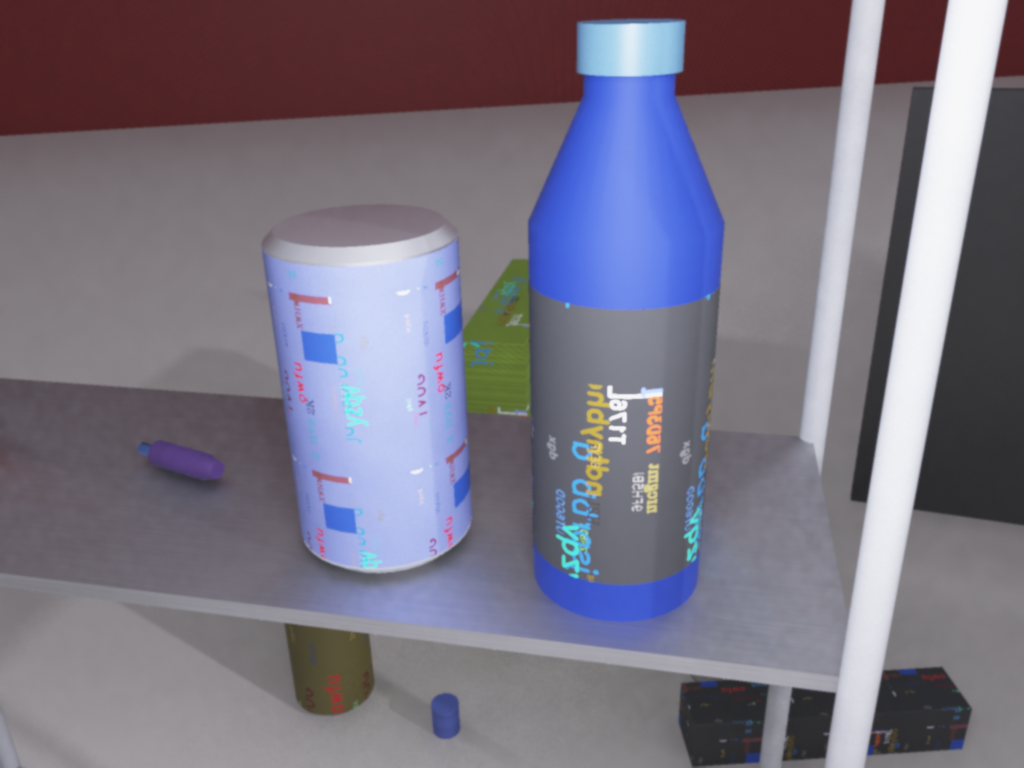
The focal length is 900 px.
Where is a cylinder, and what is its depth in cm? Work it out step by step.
Pixel: (445, 715)
Edges: (444, 693), (447, 738)
Span in the image = √((447 - 444)² + (738 - 693)²) = 45 px
Actual span ≈ 3.2 cm
Distance = focal length · actual span / span in the image = 900 · 3.2 / 45 = 64.0 cm
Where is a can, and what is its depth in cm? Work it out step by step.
Pixel: (372, 381)
Edges: (356, 205), (392, 571)
Span in the image = √((392 - 356)² + (571 - 205)²) = 368 px
Actual span ≈ 13.1 cm
Distance = focal length · actual span / span in the image = 900 · 13.1 / 368 = 32.0 cm
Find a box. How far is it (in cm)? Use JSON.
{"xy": [898, 723], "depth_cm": 63.2}
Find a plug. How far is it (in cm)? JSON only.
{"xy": [182, 460], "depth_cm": 39.0}
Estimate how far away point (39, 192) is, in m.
2.50
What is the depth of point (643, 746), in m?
0.66
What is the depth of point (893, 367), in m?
0.23
